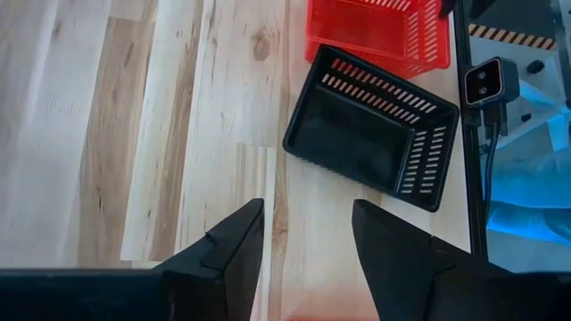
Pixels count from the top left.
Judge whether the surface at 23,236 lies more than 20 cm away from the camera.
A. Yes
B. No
A. Yes
